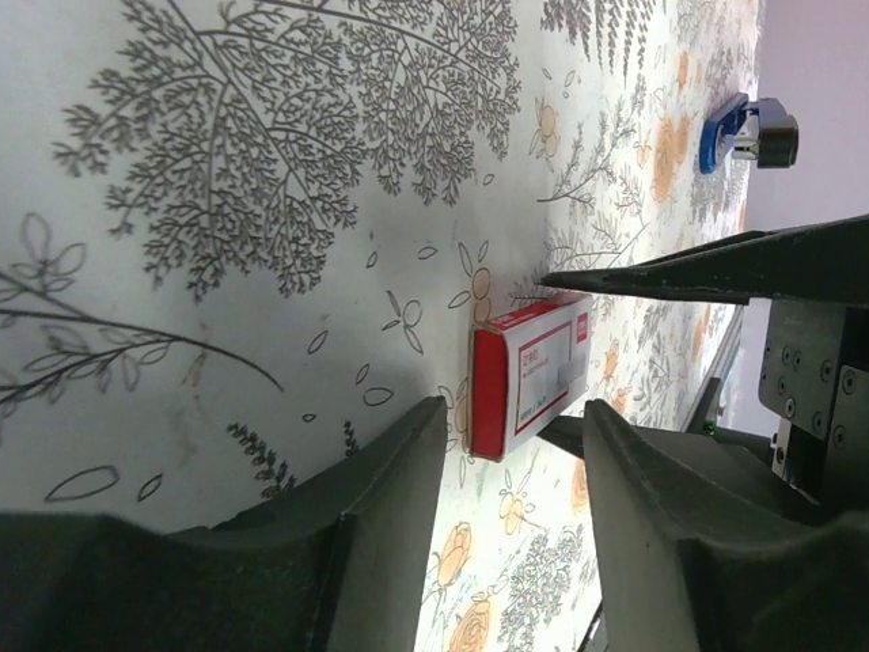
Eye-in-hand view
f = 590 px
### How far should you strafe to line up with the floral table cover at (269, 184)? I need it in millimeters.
Taken left-right from the claw, the floral table cover at (269, 184) is located 40 millimeters to the left.

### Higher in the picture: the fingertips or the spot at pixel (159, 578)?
The fingertips are higher in the picture.

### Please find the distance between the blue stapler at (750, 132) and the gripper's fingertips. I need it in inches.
Straight-line range from the fingertips to the blue stapler at (750, 132): 13.7 inches.

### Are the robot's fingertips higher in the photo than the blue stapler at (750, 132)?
No.

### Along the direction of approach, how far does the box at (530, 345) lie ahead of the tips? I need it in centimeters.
In the gripper's forward direction, the gap from the tips to the box at (530, 345) measures 2.8 centimeters.

